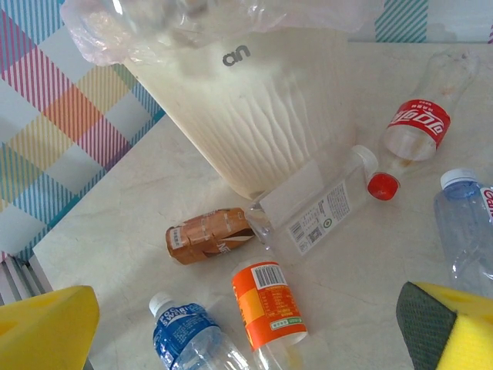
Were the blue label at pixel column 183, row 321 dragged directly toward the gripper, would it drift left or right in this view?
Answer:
Right
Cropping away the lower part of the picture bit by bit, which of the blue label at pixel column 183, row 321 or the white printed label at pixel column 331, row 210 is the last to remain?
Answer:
The white printed label
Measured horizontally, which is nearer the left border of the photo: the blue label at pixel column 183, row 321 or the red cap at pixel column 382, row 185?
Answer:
The blue label
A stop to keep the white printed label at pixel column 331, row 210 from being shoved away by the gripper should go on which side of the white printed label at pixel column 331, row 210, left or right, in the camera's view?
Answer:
Right
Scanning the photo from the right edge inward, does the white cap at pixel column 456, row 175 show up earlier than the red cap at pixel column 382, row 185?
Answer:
Yes
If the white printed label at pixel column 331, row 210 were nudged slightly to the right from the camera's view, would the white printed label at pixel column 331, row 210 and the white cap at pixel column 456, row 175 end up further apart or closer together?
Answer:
Closer together
